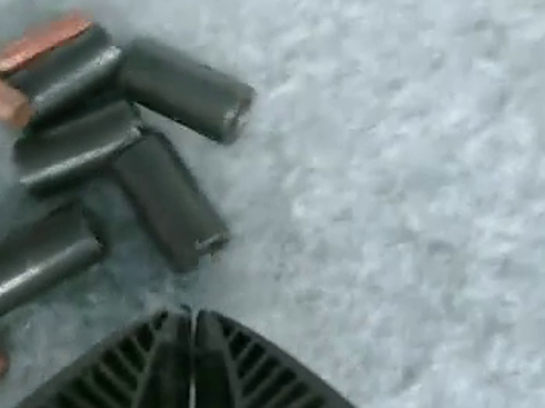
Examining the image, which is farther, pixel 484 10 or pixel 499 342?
pixel 484 10

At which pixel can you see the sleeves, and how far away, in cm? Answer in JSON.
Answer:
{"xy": [170, 199], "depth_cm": 17.5}

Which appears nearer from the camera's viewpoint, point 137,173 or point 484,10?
point 137,173

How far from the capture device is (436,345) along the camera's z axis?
0.570 ft

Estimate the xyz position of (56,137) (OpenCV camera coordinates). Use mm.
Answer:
(-57, -18, 181)

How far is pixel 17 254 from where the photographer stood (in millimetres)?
174

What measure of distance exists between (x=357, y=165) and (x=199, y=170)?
4.3 centimetres

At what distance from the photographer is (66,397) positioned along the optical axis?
0.098m

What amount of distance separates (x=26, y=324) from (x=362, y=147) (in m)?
0.101

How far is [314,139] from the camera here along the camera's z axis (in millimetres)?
190

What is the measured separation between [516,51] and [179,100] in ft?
0.306

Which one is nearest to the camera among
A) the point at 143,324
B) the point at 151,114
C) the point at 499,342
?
the point at 143,324

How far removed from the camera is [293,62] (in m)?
0.197

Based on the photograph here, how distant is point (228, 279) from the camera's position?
0.595 feet

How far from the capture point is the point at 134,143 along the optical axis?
181 millimetres

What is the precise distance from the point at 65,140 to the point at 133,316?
0.050 metres

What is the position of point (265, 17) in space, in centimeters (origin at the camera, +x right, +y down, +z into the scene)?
(-0.2, -5.4, 20.1)

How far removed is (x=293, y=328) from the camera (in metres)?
0.177
